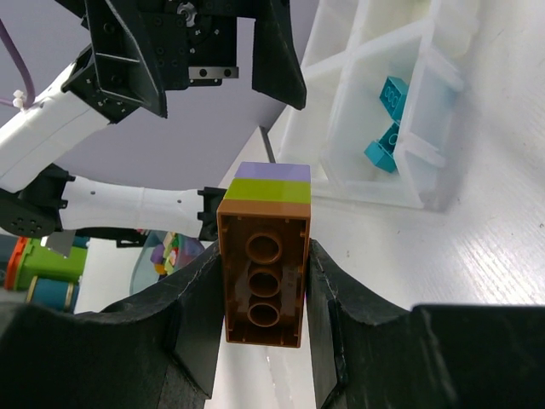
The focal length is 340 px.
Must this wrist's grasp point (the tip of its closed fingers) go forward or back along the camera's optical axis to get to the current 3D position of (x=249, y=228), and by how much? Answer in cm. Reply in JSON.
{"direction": "back", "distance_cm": 2.9}

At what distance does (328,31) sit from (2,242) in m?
2.55

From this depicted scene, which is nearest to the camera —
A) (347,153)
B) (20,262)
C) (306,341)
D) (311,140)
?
(347,153)

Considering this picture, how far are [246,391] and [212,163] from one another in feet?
1.72

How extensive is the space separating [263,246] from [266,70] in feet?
0.51

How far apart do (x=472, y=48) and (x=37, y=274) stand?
2.64 m

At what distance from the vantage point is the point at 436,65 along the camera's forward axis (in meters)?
0.33

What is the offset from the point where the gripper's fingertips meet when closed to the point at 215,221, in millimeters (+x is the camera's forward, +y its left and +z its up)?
(367, 92, -10)

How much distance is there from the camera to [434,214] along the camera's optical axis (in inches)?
14.07

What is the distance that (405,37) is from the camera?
352 mm

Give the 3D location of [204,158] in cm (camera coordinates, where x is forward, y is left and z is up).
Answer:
(83.9, 18.6, 11.2)

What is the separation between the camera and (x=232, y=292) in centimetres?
13.1

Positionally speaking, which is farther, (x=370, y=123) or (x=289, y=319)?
(x=370, y=123)

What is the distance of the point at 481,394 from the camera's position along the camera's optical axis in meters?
0.03

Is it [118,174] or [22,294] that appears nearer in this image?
[118,174]

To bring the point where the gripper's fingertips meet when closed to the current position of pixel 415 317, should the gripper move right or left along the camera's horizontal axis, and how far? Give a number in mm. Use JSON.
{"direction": "right", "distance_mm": 20}

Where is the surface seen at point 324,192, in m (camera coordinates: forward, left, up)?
(0.478, -0.064, 0.014)

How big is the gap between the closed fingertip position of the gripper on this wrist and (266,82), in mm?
135

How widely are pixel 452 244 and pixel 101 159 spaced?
29.80 inches

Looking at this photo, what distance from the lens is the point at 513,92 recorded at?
319 mm

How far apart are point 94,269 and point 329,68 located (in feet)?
7.32

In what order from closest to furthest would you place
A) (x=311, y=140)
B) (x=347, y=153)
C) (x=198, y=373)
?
(x=198, y=373)
(x=347, y=153)
(x=311, y=140)

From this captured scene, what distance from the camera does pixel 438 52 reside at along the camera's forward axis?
0.34 meters

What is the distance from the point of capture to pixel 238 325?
137mm

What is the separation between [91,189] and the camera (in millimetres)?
480

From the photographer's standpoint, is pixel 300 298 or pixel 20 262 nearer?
pixel 300 298

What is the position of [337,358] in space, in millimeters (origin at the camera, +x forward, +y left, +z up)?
(63, -11, -30)
